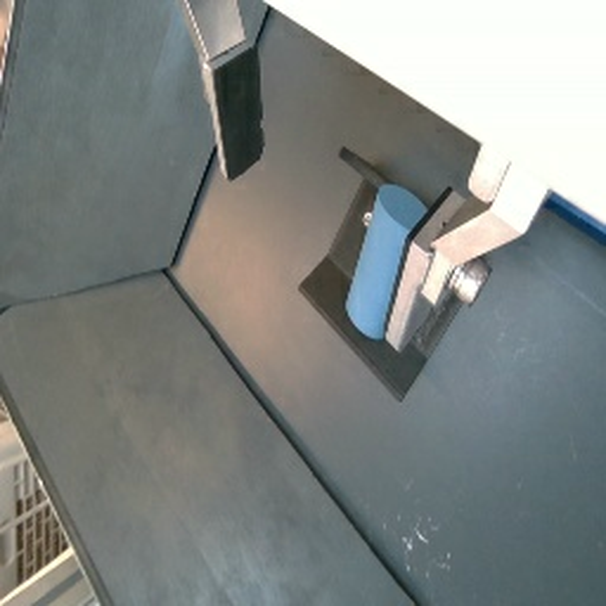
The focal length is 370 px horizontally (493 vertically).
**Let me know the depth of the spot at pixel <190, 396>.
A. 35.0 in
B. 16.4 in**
B. 16.4 in

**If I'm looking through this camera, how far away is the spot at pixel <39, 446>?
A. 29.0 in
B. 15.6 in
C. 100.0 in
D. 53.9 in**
B. 15.6 in

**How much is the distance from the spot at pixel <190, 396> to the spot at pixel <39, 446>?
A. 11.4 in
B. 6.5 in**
B. 6.5 in

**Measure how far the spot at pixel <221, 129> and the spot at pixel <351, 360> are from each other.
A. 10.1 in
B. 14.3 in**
A. 10.1 in

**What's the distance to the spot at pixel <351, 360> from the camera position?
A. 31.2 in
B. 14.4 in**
B. 14.4 in

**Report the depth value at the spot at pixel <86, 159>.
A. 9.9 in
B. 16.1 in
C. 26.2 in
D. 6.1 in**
B. 16.1 in

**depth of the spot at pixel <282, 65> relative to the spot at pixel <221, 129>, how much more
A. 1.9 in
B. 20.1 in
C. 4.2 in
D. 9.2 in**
D. 9.2 in

